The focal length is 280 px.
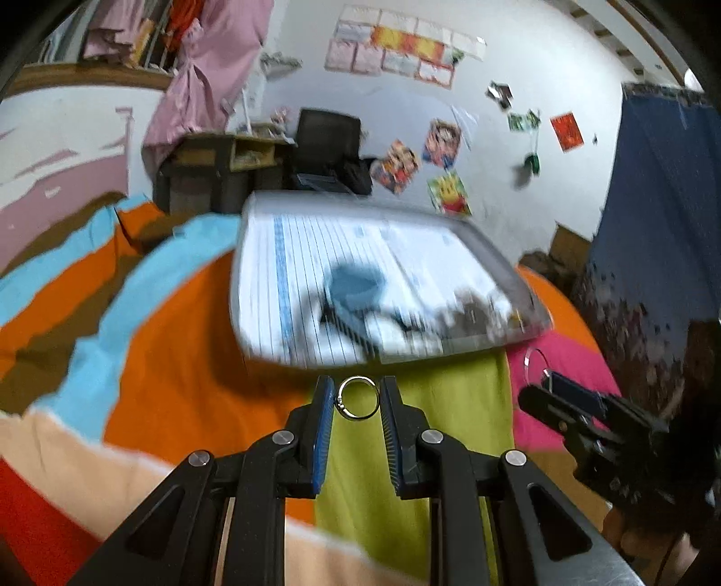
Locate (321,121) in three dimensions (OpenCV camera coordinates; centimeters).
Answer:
(-23.9, -132.0, 155.4)

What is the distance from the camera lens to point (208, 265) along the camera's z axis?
0.997ft

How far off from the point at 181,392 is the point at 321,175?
160.7cm

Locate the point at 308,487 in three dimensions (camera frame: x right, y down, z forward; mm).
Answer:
(-13, 46, 63)

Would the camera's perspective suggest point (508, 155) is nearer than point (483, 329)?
No

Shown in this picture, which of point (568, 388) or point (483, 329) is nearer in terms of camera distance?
point (568, 388)

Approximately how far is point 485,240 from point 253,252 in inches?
13.50

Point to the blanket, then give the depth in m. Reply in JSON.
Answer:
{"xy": [180, 361], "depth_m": 0.214}

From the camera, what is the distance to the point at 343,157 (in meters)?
1.490

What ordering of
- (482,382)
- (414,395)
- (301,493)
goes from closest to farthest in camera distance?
(301,493) → (414,395) → (482,382)

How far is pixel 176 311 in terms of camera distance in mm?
250

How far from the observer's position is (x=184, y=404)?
0.629 feet

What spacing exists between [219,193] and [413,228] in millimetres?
850

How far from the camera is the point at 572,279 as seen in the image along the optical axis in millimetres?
1070

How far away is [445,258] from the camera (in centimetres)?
38.0

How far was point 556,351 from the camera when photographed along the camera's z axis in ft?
1.019

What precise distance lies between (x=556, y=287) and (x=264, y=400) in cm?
144.0

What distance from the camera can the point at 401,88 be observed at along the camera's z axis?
153.9 centimetres
